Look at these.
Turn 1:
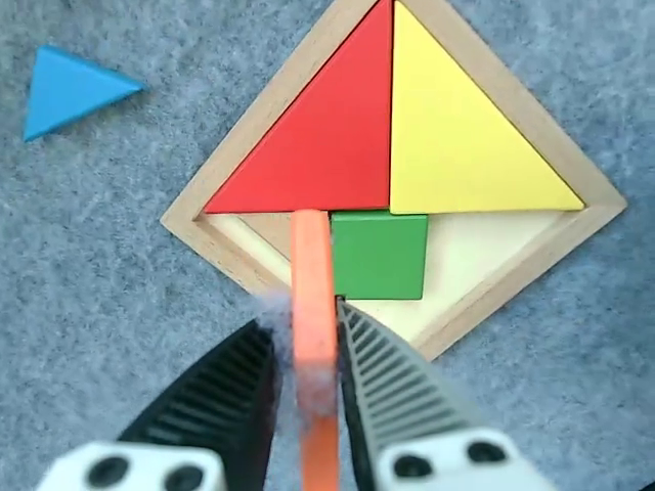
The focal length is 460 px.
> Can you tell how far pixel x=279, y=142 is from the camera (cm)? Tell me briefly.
The camera sees pixel x=279, y=142 at a depth of 15.8 cm.
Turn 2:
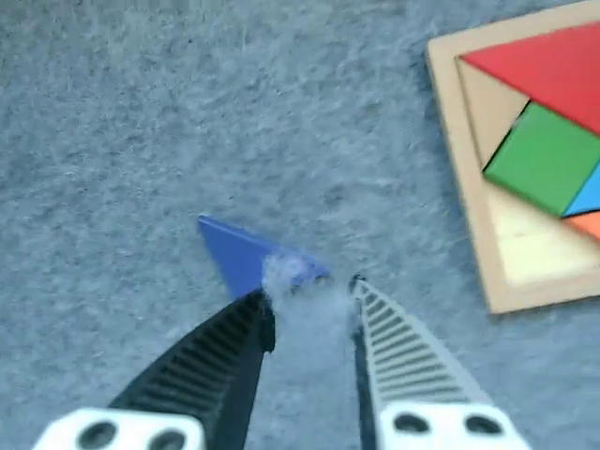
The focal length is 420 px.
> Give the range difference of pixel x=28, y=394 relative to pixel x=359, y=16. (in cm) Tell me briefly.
The difference in camera distance, pixel x=28, y=394 minus pixel x=359, y=16, is 3.2 cm.
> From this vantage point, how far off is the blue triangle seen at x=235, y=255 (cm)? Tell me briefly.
The blue triangle seen at x=235, y=255 appears at a camera distance of 19.0 cm.
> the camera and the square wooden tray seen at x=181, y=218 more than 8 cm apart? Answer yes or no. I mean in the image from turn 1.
yes
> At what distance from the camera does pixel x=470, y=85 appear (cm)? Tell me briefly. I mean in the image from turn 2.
The camera sees pixel x=470, y=85 at a depth of 17.4 cm.
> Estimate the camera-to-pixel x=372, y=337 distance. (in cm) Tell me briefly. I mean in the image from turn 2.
Seen from the camera, pixel x=372, y=337 lies at a depth of 10.1 cm.
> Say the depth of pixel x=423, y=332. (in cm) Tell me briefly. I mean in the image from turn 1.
The distance between the lens and pixel x=423, y=332 is 19.2 cm.
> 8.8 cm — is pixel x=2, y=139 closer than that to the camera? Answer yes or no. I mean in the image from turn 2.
no
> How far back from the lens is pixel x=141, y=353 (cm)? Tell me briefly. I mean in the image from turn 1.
The depth of pixel x=141, y=353 is 20.4 cm.
